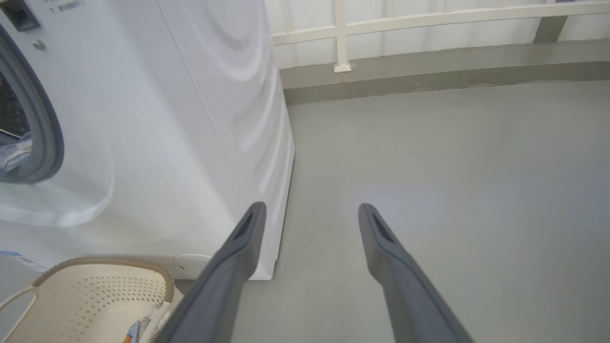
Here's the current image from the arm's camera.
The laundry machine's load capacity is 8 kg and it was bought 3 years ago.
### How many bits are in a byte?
Eight bits

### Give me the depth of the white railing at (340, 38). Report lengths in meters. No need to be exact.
0.88

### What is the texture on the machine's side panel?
The side panel has wavy, moulded ridges.

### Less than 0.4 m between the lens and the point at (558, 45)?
No.

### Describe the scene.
A white front-loading laundry machine stands on a smooth grey floor, with a beige plastic basket in front of it. A pale railing runs along a low ledge at the back. Two dark gripper fingers reach in from the bottom of the view.

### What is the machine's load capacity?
8 kg

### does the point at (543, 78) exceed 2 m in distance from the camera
No.

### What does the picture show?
It shows a gripper's view of a grey floor beside a white laundry machine, with a beige basket and a railing nearby.

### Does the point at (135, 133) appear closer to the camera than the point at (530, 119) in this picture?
Yes.

